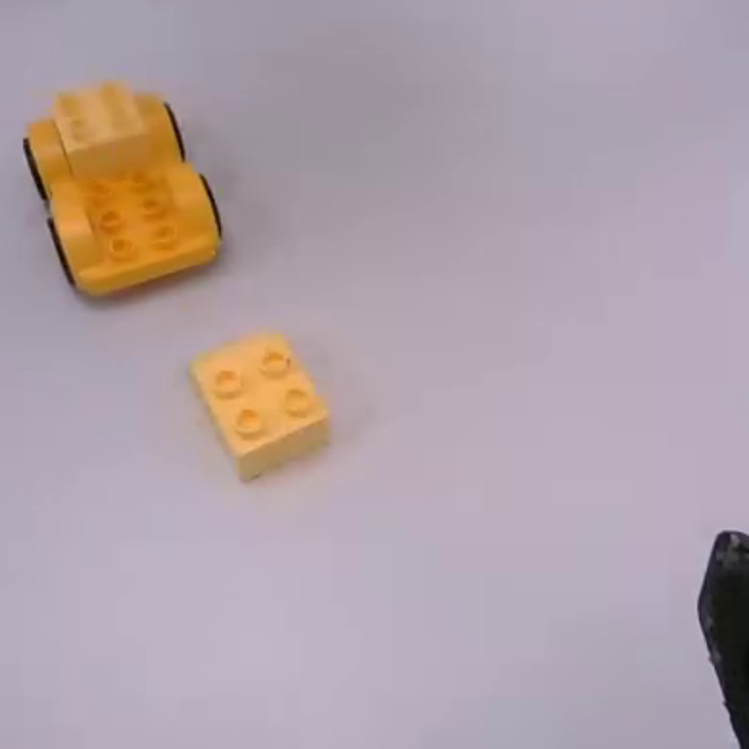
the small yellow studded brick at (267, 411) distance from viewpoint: 23.6 centimetres
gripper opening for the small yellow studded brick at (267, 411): 3.2 centimetres
